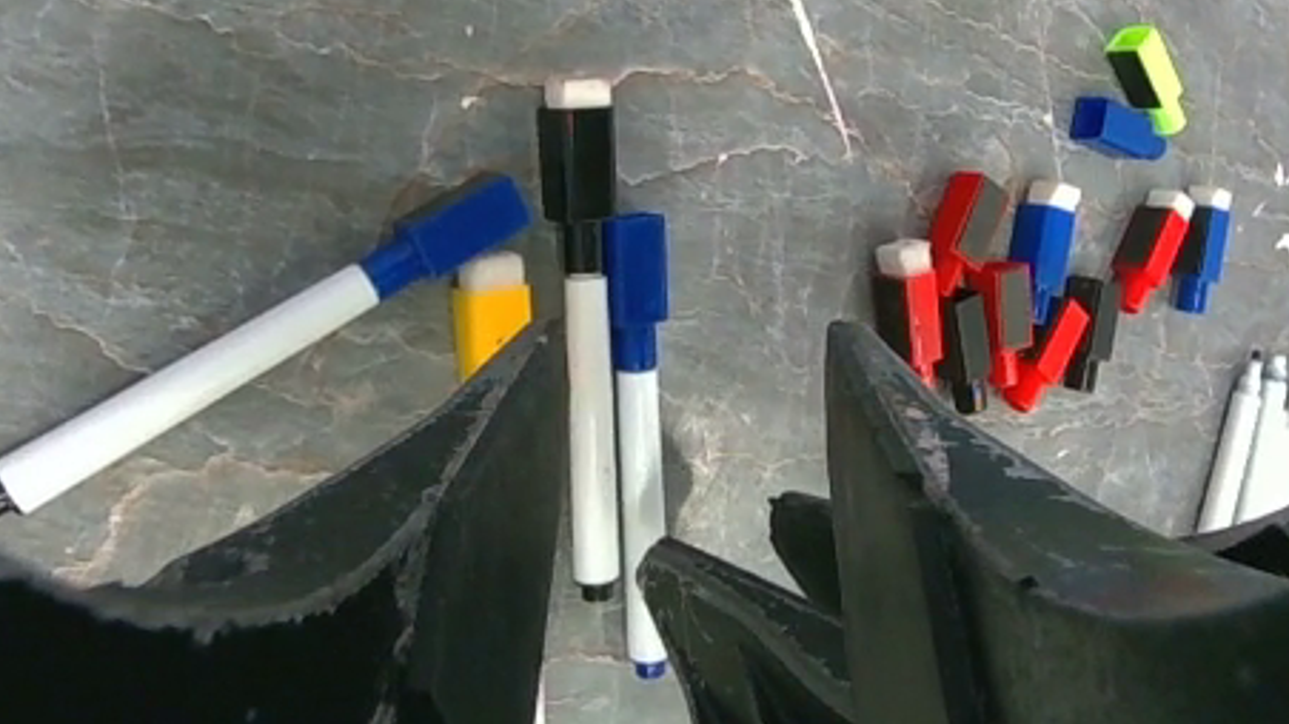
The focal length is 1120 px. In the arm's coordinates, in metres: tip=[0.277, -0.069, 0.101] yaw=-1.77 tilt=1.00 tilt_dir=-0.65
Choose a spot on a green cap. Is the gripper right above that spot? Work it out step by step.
Green cap: at (1147, 69)
Where the gripper would land: (461, 296)
Gap right in the picture ~ 0.209 m
Gap up in the picture ~ 0.055 m
Picture right, in the arm's axes = (cos(yaw), sin(yaw)) = (cos(-1.77), sin(-1.77)) = (-0.198, -0.980)
Picture up, in the arm's axes = (-sin(yaw), cos(yaw)) = (0.980, -0.198)
Move = gap right * picture right + gap up * picture up = 0.209 * (-0.198, -0.980) + 0.055 * (0.980, -0.198) = (0.013, -0.216) m
New position = tip + move = (0.277, -0.069) + (0.013, -0.216) = (0.290, -0.285) m
Distance to move = sqrt(0.013**2 + (-0.216)**2) = 0.216 m
Lined up (within 0.02 m)? 0.216 >= 0.02, so no
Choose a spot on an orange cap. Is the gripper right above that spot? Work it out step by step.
Orange cap: at (489, 314)
Where the gripper would land: (461, 296)
Gap right in the picture ~ 0.004 m
Gap up in the picture ~ -0.003 m
Picture right, in the arm's axes = (cos(yaw), sin(yaw)) = (cos(-1.77), sin(-1.77)) = (-0.198, -0.980)
Picture up, in the arm's axes = (-sin(yaw), cos(yaw)) = (0.980, -0.198)
Move = gap right * picture right + gap up * picture up = 0.004 * (-0.198, -0.980) + (-0.003) * (0.980, -0.198) = (-0.004, -0.003) m
New position = tip + move = (0.277, -0.069) + (-0.004, -0.003) = (0.273, -0.072) m
Distance to move = sqrt((-0.004)**2 + (-0.003)**2) = 0.005 m
Lined up (within 0.02 m)? 0.005 < 0.02, so yes
